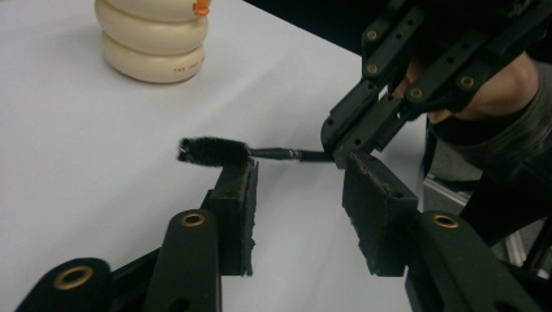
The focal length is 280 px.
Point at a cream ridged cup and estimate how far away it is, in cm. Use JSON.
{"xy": [152, 48], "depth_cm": 25.5}
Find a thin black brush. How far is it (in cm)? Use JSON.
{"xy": [234, 155], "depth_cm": 9.4}
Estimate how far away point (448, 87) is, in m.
0.13
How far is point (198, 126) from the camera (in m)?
0.26
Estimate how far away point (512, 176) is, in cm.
23.7
